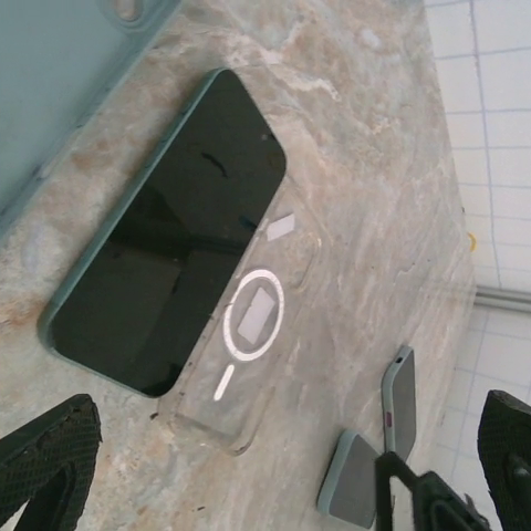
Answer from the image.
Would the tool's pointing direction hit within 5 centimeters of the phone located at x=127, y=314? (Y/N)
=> N.
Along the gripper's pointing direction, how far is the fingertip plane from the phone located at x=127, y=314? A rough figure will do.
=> 8 centimeters.
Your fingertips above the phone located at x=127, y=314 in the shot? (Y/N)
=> N.
